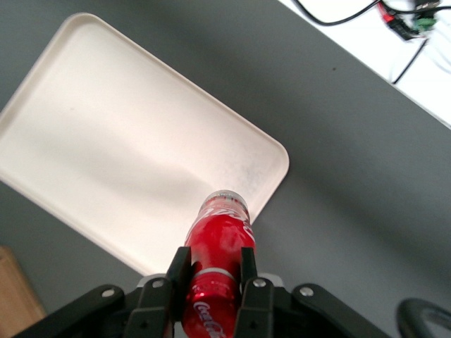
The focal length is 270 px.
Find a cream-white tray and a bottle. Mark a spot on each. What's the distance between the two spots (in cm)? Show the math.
Cream-white tray: pixel (115, 144), depth ≈ 39.6 cm
Bottle: pixel (220, 232), depth ≈ 16.8 cm
Gap in the image plane ≈ 17.8 cm
Depth gap = 39.6 - 16.8 = 22.8 cm
Total distance = √(gap in the image plane² + depth gap²) = √(17.8² + 22.8²) = 28.9 cm
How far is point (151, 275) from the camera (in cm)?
11.9
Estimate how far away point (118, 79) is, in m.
0.395
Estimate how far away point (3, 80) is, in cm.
39.0
